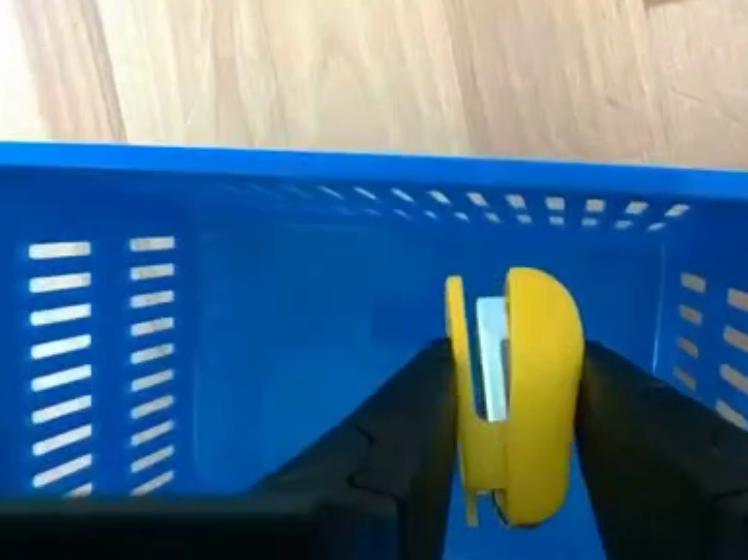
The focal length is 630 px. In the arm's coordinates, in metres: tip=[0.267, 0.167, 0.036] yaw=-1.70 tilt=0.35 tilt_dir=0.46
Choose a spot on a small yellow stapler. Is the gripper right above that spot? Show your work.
Small yellow stapler: at (510, 390)
Going straight down, the gripper lands at: (520, 368)
Gap right in the picture ≈ 0.000 m
Gap up in the picture ≈ 0.001 m
Picture right, in the arm's axes = (cos(yaw), sin(yaw)) = (cos(-1.70), sin(-1.70)) = (-0.129, -0.992)
Picture up, in the arm's axes = (-sin(yaw), cos(yaw)) = (0.992, -0.129)
Move = gap right × picture right + gap up × picture up = 0.000 × (-0.129, -0.992) + 0.001 × (0.992, -0.129) = (0.001, 0.000) m
New position = tip + move = (0.267, 0.167) + (0.001, 0.000) = (0.268, 0.167) m
Length of the move = √(0.001² + 0.000²) = 0.001 m
Lined up (within 0.02 m)? 0.001 < 0.02, so yes
